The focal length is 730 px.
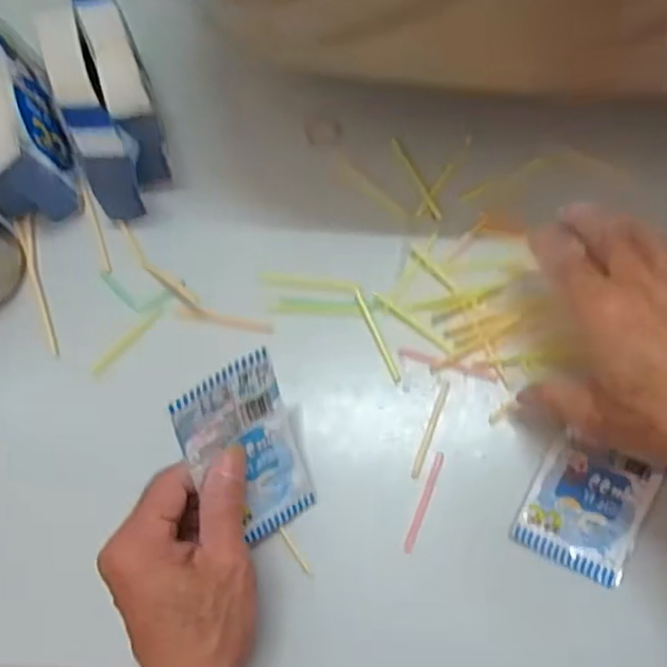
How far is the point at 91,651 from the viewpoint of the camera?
511 millimetres

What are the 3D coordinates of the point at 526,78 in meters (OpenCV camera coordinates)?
(0.108, -0.133, 0.436)

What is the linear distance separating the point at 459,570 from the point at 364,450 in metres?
0.093

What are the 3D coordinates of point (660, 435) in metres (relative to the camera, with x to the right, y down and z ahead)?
(0.145, 0.047, 0.312)

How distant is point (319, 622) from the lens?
40.7 cm

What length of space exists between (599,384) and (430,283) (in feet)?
0.493

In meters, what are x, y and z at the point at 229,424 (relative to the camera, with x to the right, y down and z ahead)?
(-0.055, 0.053, 0.393)

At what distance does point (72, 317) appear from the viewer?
0.486 m

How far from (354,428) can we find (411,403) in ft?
0.124

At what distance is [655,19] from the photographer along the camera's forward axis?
1.165 feet

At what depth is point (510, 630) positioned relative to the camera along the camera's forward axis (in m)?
0.407

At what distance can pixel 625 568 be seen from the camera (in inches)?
16.03

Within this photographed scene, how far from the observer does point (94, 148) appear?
0.446 m

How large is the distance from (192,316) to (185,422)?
0.113 meters

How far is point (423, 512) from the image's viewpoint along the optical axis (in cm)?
42.6

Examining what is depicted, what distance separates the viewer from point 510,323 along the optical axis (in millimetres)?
452

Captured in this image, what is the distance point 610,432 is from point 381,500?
0.150 m
